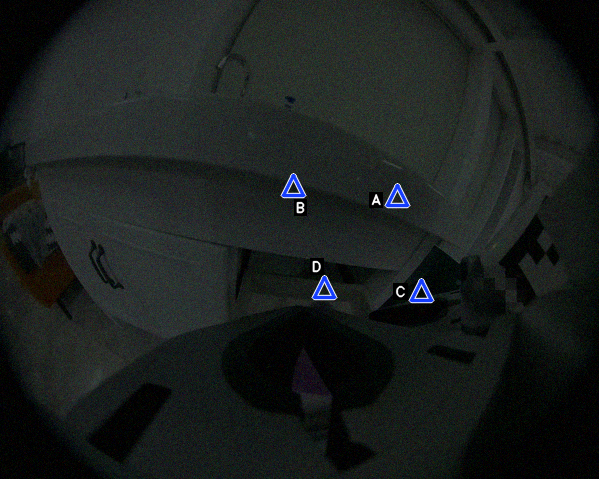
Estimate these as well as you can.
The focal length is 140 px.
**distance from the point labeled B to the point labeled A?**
9.4 cm

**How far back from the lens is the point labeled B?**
12.6 cm

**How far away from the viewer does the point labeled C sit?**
55.6 cm

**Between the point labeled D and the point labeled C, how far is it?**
65.3 cm

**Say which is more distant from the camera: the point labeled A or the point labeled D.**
the point labeled D

